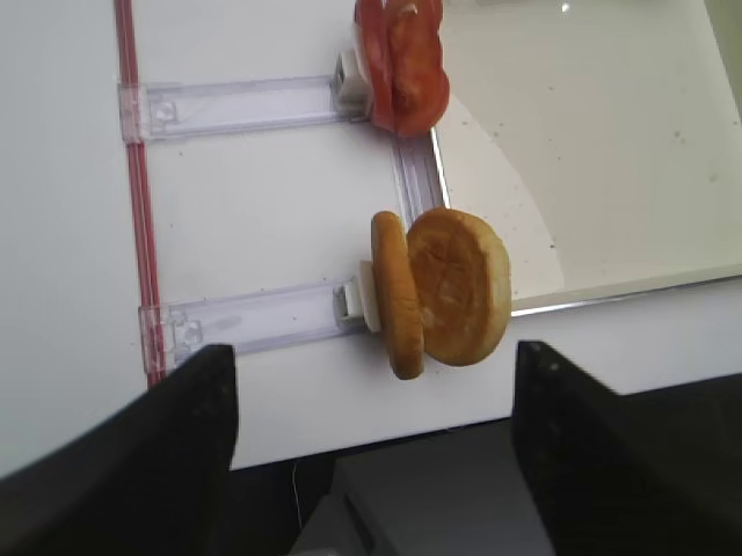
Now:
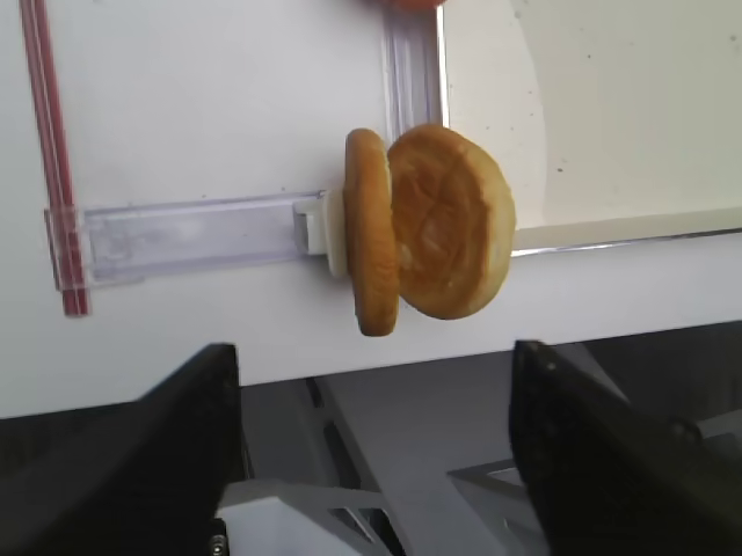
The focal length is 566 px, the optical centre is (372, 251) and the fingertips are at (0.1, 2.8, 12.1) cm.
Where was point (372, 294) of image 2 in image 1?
[400, 325]
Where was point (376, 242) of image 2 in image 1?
[399, 281]
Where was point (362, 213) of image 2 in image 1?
[386, 264]
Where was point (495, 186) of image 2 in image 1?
[488, 238]
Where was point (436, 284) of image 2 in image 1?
[455, 332]
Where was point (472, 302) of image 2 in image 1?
[486, 338]
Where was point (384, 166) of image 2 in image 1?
[401, 232]
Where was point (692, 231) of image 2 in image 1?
[681, 283]
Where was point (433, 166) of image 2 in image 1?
[440, 236]
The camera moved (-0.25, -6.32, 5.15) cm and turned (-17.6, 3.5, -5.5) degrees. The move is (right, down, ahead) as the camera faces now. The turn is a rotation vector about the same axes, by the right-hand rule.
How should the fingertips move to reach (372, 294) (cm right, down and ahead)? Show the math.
Same point in image 1: (400, 325)
Lens distortion: small
Without the rotation = (400, 325) rotated by (17.6, -3.5, 5.5) degrees = (366, 151)
Disparity in y = 151 − 294 = -143 px
Pixels from centre = 151 − 251 = -100 px
Depth = (focal length × move down − pixels from centre × move ahead) ÷ disparity = (566 × (-6.32) − (-100) × 5.15) ÷ (-143) = (-3577.12 − (-515)) ÷ (-143) = -3062.12 ÷ (-143) = 21.4 cm
Right of the camera = (x − centre x) × depth ÷ focal length = (372 − 372) × 21.4 ÷ 566 = 0.0 cm
Down from the camera = (y − centre y) × depth ÷ focal length = (294 − 251) × 21.4 ÷ 566 = 1.6 cm
From the fingertips = (right, down, depth) − fingertips = (0.0, 1.6, 21.4) − (0.1, 2.8, 12.1) = (-0.1, -1.2, 9.3) cm
If I closed now, would that point be between the fingertips? no
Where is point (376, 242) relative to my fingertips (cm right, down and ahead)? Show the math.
Same point in image 1: (399, 281)
Lens distortion: small
Without the rotation = (399, 281) rotated by (17.6, -3.5, 5.5) degrees = (370, 105)
Disparity in y = 105 − 242 = -137 px
Pixels from centre = 105 − 251 = -146 px
Depth = (focal length × move down − pixels from centre × move ahead) ÷ disparity = (566 × (-6.32) − (-146) × 5.15) ÷ (-137) = (-3577.12 − (-751.9)) ÷ (-137) = -2825.22 ÷ (-137) = 20.6 cm
Right of the camera = (x − centre x) × depth ÷ focal length = (376 − 372) × 20.6 ÷ 566 = 0.1 cm
Down from the camera = (y − centre y) × depth ÷ focal length = (242 − 251) × 20.6 ÷ 566 = -0.3 cm
From the fingertips = (right, down, depth) − fingertips = (0.1, -0.3, 20.6) − (0.1, 2.8, 12.1) = (0.0, -3.1, 8.5) cm
If I closed now, would that point be between the fingertips? no
